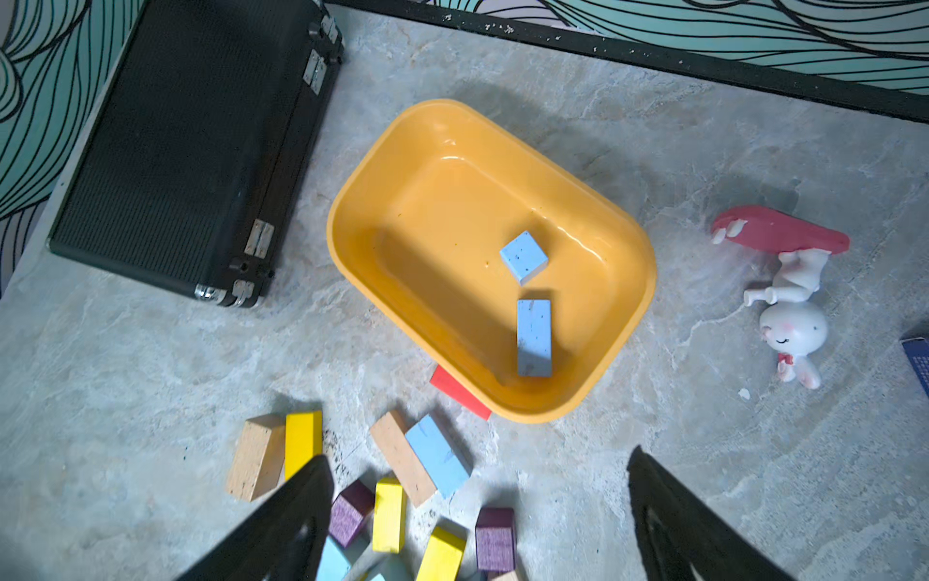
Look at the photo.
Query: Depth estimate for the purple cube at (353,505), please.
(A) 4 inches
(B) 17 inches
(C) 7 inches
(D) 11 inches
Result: D
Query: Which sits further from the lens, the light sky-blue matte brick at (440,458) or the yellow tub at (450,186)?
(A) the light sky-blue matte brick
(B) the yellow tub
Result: B
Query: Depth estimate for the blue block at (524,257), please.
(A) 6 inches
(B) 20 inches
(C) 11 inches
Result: C
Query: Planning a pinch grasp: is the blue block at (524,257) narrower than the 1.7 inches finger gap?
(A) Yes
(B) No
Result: A
